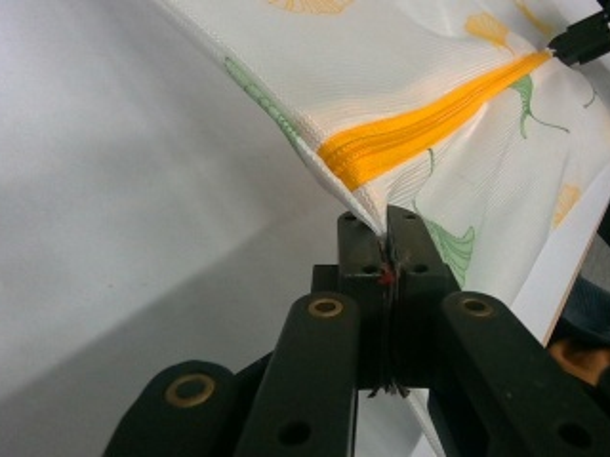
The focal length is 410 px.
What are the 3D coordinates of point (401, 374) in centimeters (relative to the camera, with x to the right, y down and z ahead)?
(1.9, 2.9, 8.1)

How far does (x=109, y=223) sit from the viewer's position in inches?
5.51

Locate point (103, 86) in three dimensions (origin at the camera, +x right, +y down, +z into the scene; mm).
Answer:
(-72, -51, 154)

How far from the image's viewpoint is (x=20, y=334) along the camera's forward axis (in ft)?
0.39

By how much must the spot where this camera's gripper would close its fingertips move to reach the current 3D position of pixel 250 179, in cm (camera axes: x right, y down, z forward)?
(-4.1, -2.6, 5.9)

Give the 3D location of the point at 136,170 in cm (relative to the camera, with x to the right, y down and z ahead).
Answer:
(-5.9, -2.0, 14.9)

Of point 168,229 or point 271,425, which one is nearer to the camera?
point 271,425

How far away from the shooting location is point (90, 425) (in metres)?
0.12

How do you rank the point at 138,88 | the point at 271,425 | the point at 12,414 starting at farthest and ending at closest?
the point at 138,88 > the point at 12,414 > the point at 271,425

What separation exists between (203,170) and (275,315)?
0.202ft

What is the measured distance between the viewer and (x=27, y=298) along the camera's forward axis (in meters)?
0.12

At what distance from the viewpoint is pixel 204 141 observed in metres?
0.17

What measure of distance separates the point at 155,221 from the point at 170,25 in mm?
89

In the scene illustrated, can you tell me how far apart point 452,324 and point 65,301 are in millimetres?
113

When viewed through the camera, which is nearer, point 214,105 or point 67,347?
point 67,347

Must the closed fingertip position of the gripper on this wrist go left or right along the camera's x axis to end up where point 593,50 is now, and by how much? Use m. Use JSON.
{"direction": "right", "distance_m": 0.198}

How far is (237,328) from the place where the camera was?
5.76 inches

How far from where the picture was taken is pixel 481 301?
0.231ft

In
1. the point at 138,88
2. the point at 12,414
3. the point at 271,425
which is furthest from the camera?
the point at 138,88

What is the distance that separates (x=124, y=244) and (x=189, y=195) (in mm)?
29

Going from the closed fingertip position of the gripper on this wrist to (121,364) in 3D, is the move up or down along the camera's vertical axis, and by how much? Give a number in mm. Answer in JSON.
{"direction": "down", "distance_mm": 34}

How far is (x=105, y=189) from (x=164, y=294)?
0.04 metres

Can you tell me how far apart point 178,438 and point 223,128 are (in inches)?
5.52

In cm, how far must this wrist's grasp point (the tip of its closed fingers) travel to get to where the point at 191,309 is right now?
6.8

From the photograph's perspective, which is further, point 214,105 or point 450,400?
point 214,105

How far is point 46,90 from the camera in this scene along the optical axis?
14.4cm

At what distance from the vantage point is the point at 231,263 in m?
0.15
